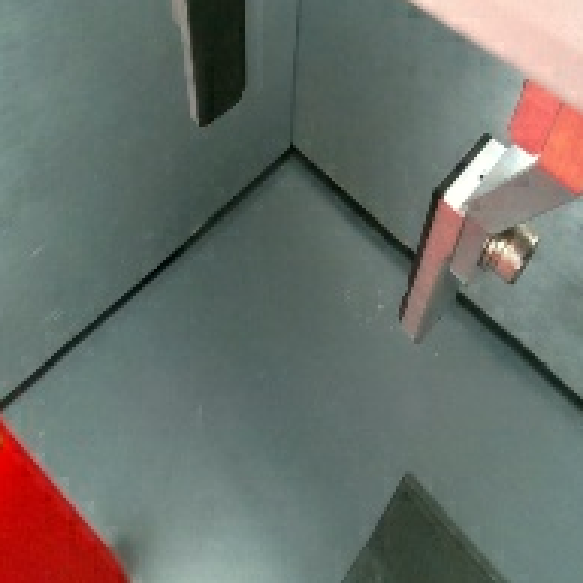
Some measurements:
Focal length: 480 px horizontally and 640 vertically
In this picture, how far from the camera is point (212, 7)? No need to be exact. 12 cm.
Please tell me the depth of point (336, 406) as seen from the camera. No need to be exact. 31 cm.
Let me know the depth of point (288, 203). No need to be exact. 39 cm.
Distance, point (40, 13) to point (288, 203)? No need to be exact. 20 cm.
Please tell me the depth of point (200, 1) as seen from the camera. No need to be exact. 12 cm.
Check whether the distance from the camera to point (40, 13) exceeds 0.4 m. No.
